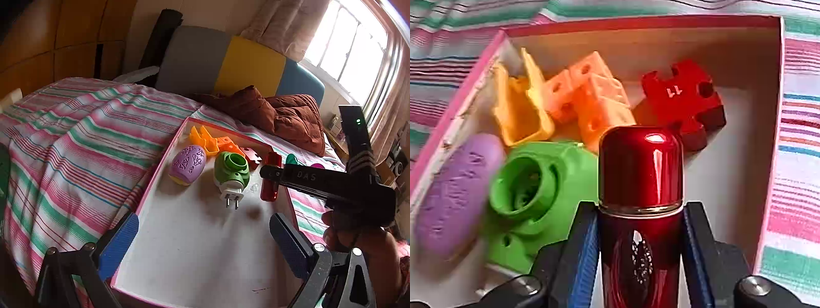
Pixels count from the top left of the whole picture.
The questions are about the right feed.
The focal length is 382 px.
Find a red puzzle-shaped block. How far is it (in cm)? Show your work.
Position in the image: (685, 100)
Edge pixels: (657, 119), (715, 90)
Apparent size = √((715 − 657)² + (119 − 90)²) = 65 px
Physical size ≈ 3.3 cm
Distance = focal length × physical size ÷ apparent size = 382 × 3.3 ÷ 65 = 19.4 cm
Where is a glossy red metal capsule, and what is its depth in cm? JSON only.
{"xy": [642, 237], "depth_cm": 10.7}
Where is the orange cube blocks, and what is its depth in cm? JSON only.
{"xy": [592, 97], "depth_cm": 19.1}
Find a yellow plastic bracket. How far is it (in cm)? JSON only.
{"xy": [521, 106], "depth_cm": 21.0}
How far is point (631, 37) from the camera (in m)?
0.216
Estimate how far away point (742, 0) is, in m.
0.237
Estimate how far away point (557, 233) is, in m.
0.142
